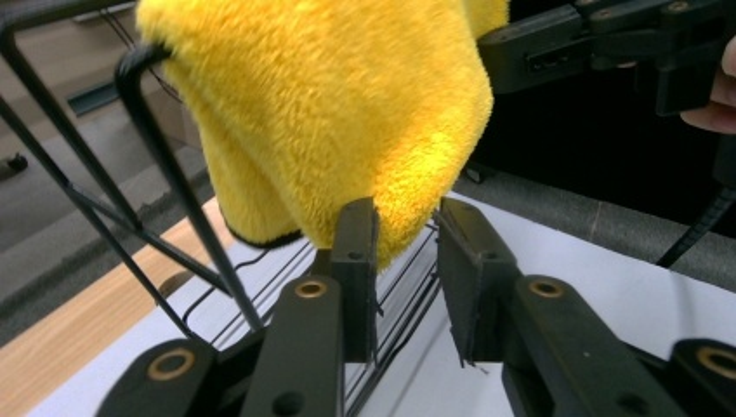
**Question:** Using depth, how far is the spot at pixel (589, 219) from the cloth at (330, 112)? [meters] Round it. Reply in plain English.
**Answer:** The real-world distance between the spot at pixel (589, 219) and the cloth at (330, 112) is approximately 1.30 meters.

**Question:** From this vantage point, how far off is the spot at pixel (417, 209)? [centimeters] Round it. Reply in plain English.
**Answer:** From where the picture was taken, the spot at pixel (417, 209) is about 12 centimeters away.

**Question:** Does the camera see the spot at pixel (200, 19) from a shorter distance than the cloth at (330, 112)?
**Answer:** Yes.

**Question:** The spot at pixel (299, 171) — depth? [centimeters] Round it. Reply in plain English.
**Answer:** From the viewpoint of this photo, the spot at pixel (299, 171) is 10 centimeters away.

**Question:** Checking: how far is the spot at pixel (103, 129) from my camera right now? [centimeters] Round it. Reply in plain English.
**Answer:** The spot at pixel (103, 129) lies at roughly 174 centimeters from the camera.

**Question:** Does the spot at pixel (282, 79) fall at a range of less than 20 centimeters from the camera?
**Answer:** Yes.

